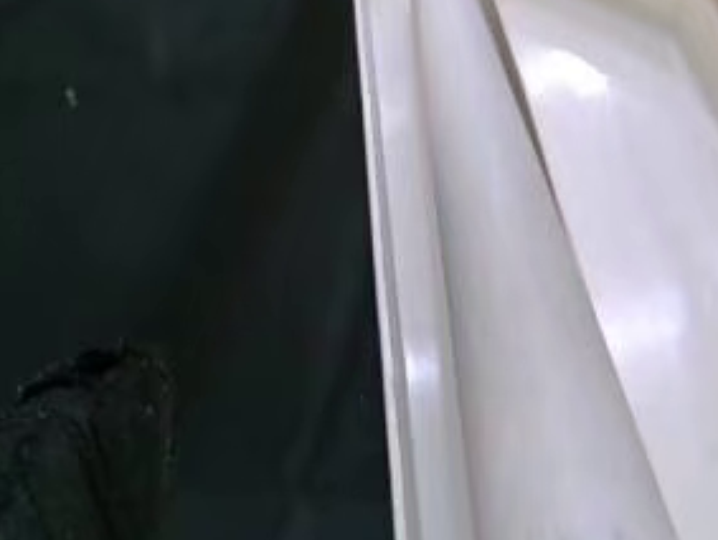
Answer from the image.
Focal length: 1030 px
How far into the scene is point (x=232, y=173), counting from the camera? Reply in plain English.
About 355 millimetres.
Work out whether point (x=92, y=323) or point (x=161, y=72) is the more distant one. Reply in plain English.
I'd go with point (x=161, y=72).
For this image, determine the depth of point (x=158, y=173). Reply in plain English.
The depth is 360 millimetres.
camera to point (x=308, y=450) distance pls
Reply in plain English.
245 millimetres from the camera.
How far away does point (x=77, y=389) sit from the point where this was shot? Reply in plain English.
91 millimetres from the camera.
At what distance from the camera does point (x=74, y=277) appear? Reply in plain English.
Point (x=74, y=277) sits about 319 millimetres away.
